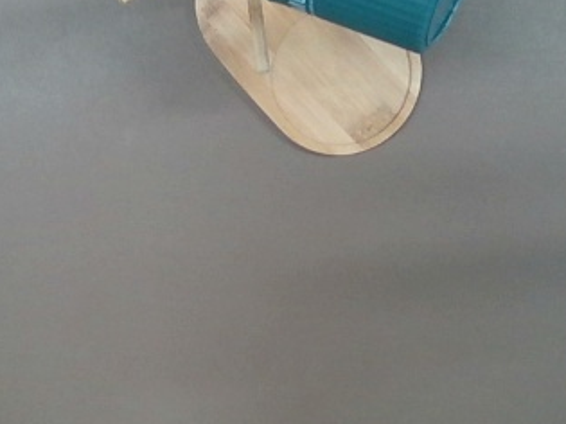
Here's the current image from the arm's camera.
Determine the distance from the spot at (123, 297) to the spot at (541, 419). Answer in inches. roughly 16.1 inches
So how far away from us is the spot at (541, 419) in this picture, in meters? roughly 0.682 meters
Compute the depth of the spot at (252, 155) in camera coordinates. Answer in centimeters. roughly 62.6 centimeters
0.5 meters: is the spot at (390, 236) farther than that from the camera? yep
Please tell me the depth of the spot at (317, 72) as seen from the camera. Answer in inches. roughly 24.2 inches
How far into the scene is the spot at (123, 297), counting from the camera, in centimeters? roughly 63.6 centimeters
